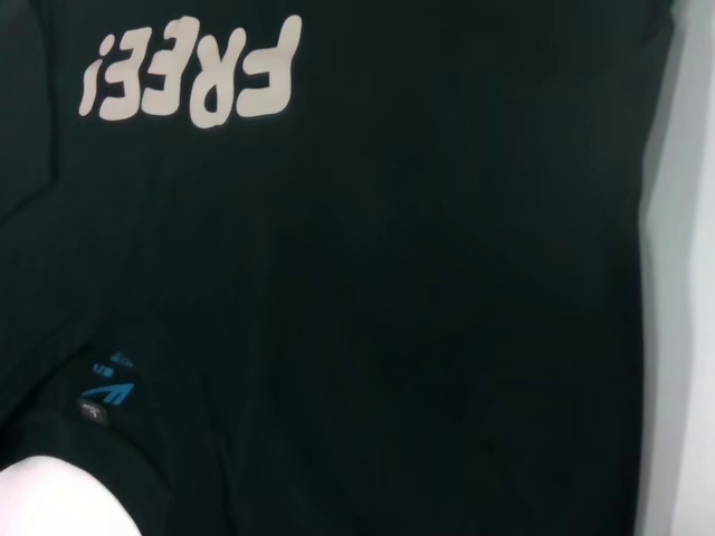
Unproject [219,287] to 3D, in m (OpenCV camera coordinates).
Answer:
(-0.068, 0.008, 0.317)

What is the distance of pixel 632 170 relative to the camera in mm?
216

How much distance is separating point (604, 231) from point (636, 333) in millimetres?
34

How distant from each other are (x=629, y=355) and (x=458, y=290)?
6.2 cm

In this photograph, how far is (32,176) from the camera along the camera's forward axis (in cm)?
43.5

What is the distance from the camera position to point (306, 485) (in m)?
0.271

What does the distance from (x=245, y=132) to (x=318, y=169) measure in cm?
5.5

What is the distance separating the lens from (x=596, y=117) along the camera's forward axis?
226 mm

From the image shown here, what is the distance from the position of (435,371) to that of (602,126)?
10.2cm

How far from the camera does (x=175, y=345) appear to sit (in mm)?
326

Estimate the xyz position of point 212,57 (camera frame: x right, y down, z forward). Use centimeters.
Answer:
(-7.8, -11.0, 35.3)

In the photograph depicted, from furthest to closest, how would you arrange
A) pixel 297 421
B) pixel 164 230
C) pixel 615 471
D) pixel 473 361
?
pixel 164 230 > pixel 297 421 > pixel 473 361 > pixel 615 471

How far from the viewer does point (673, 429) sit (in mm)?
201

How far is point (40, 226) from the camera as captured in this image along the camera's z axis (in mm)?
419

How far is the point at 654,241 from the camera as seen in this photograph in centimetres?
21.3

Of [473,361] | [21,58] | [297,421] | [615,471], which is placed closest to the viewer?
[615,471]

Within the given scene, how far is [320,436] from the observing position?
271mm

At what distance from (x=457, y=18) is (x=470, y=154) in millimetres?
57

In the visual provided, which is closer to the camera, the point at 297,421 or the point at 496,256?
the point at 496,256

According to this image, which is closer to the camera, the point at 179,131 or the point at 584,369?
the point at 584,369

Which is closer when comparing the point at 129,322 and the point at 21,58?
the point at 129,322

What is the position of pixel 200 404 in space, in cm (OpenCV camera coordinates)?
(-7.4, 6.1, 30.9)

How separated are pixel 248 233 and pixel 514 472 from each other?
6.27 inches
